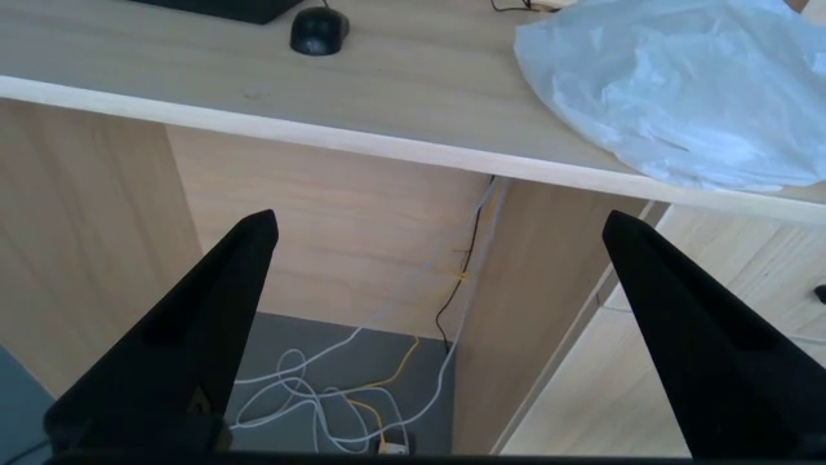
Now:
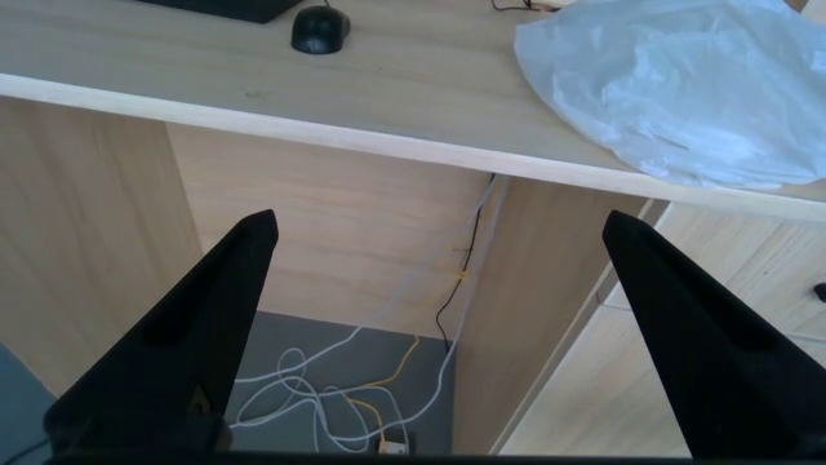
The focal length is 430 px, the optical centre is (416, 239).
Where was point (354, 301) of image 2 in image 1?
[354, 302]
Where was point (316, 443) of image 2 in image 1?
[316, 444]
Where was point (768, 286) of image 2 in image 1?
[769, 287]
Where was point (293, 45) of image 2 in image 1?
[292, 46]
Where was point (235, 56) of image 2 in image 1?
[234, 57]
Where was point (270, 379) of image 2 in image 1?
[270, 380]
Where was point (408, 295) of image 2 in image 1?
[408, 296]
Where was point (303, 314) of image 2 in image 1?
[303, 315]
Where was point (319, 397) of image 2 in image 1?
[319, 398]
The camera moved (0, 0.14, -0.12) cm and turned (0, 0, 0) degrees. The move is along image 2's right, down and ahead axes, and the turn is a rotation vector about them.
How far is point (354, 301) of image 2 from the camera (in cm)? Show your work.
Same point in image 1: (354, 302)
Lens distortion: small
With the camera's turn undone = (354, 302) rotated by (0, 0, 0) degrees = (354, 302)
Disparity in y = 302 − 301 = 1 px, too small to triangulate
Depth ≈ 122.6 cm
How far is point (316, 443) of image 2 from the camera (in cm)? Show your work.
Same point in image 1: (316, 444)
Lens distortion: small
With the camera's turn undone = (316, 444) rotated by (0, 0, 0) degrees = (316, 444)
Disparity in y = 444 − 443 = 1 px, too small to triangulate
Depth ≈ 107.2 cm
